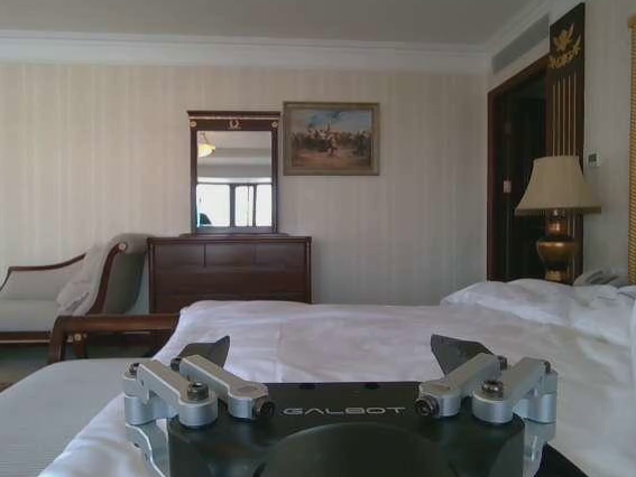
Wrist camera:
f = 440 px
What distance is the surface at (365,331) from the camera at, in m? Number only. 1.18
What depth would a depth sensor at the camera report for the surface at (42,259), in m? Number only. 3.46
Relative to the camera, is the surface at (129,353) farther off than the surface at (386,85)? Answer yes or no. No
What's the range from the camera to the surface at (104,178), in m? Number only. 3.51
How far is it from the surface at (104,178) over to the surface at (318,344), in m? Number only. 3.08
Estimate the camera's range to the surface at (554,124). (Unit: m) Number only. 2.91
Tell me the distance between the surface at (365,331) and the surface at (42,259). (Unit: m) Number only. 3.26
